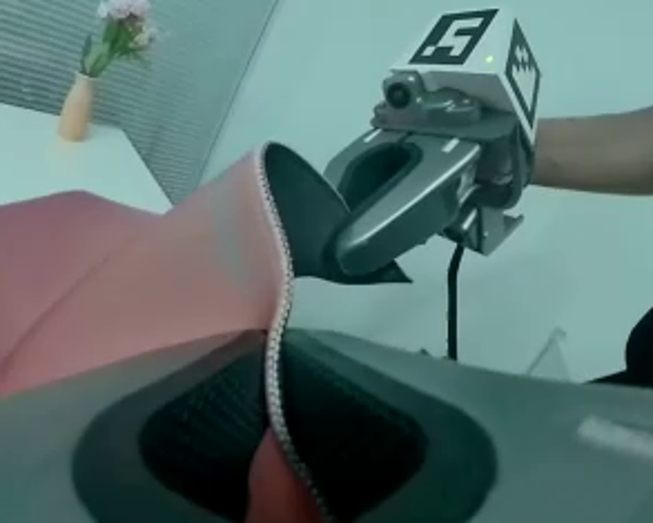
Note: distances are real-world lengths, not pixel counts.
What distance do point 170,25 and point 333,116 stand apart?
1.992ft

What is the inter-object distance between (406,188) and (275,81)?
112.8 centimetres

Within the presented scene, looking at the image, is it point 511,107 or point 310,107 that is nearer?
point 511,107

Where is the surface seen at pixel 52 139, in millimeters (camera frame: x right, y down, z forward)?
(-481, -190, 440)

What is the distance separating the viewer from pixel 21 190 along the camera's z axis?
322 millimetres

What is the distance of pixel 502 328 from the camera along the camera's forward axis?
86.6 cm

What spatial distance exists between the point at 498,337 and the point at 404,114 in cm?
83.1

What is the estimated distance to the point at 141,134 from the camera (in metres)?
0.946

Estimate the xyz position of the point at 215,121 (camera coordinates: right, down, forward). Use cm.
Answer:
(-40.7, -50.8, 110.8)

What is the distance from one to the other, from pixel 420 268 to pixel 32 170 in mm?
910

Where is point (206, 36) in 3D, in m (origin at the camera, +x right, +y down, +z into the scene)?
(-0.376, -0.714, 0.860)

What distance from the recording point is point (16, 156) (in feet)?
1.164

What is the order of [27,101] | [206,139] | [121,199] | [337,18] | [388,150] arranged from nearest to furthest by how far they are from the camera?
[388,150] < [121,199] < [27,101] < [337,18] < [206,139]

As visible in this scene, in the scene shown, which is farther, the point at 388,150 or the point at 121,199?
the point at 121,199

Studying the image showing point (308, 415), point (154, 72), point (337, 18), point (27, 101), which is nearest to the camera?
point (308, 415)

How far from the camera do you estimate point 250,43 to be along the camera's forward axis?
3.235 ft

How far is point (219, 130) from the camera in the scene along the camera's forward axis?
45.25 inches

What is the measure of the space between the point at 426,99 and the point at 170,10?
980 mm

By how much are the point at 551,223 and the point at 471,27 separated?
772 mm

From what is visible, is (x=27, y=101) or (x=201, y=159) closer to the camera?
(x=27, y=101)

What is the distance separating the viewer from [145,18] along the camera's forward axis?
410 millimetres

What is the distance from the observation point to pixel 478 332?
89.3cm

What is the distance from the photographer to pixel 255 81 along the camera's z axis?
3.648 feet
